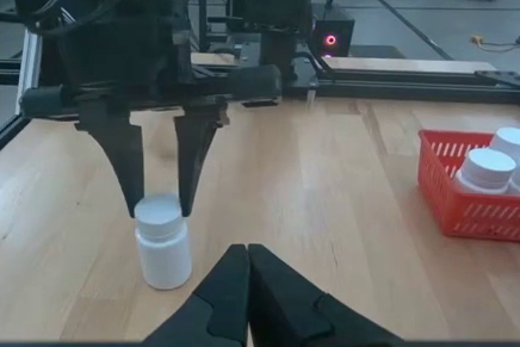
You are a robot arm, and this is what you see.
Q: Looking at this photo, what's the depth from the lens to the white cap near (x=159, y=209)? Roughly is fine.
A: 29 centimetres
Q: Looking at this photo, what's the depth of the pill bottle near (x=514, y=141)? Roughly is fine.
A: 35 centimetres
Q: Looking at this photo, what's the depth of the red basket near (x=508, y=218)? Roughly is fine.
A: 33 centimetres
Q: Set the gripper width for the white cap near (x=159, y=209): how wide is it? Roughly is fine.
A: 3 centimetres
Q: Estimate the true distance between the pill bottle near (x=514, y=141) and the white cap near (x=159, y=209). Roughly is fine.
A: 32 centimetres
